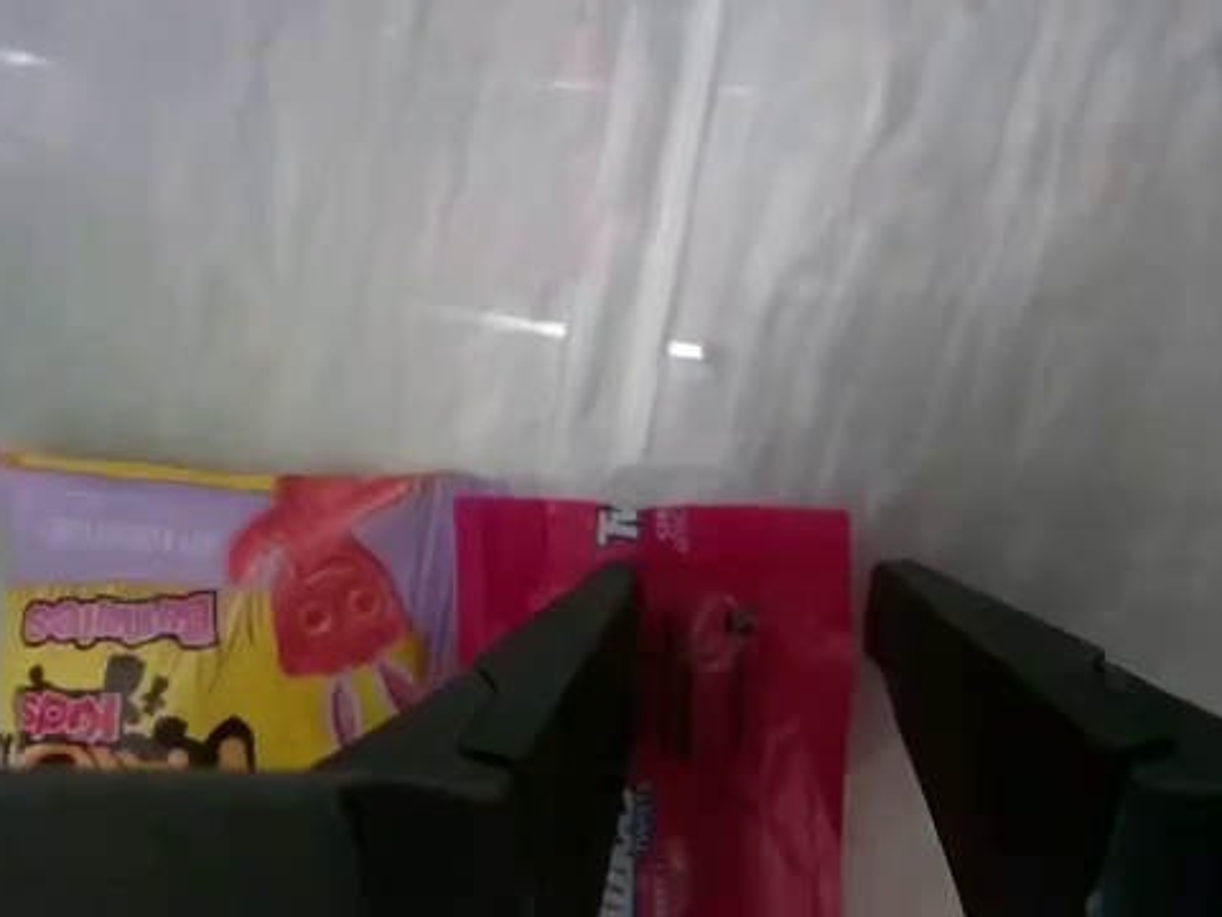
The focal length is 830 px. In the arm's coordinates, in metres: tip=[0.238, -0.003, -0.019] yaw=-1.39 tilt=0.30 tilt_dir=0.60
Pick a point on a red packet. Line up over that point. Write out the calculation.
Red packet: at (742, 689)
Going straight down, the gripper lands at: (760, 611)
Error right in the picture ≈ -0.001 m
Error up in the picture ≈ -0.006 m
Picture right, in the arm's axes = (cos(yaw), sin(yaw)) = (cos(-1.39), sin(-1.39)) = (0.180, -0.984)
Picture up, in the arm's axes = (-sin(yaw), cos(yaw)) = (0.984, 0.180)
Move = error right × picture right + error up × picture up = -0.001 × (0.180, -0.984) + (-0.006) × (0.984, 0.180) = (-0.006, 0.000) m
Target = tip + move = (0.238, -0.003) + (-0.006, 0.000) = (0.232, -0.003) m
Distance to move = √((-0.006)² + 0.000²) = 0.006 m
Already lined up (within 0.02 m)? 0.006 < 0.02, so yes
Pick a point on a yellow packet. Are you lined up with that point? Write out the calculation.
Yellow packet: at (143, 650)
Going straight down, the gripper lands at: (760, 611)
Error right in the picture ≈ -0.069 m
Error up in the picture ≈ -0.001 m
Picture right, in the arm's axes = (cos(yaw), sin(yaw)) = (cos(-1.39), sin(-1.39)) = (0.180, -0.984)
Picture up, in the arm's axes = (-sin(yaw), cos(yaw)) = (0.984, 0.180)
Move = error right × picture right + error up × picture up = -0.069 × (0.180, -0.984) + (-0.001) × (0.984, 0.180) = (-0.013, 0.068) m
Target = tip + move = (0.238, -0.003) + (-0.013, 0.068) = (0.225, 0.065) m
Distance to move = √((-0.013)² + 0.068²) = 0.069 m
Lined up (within 0.02 m)? 0.069 ≥ 0.02, so no
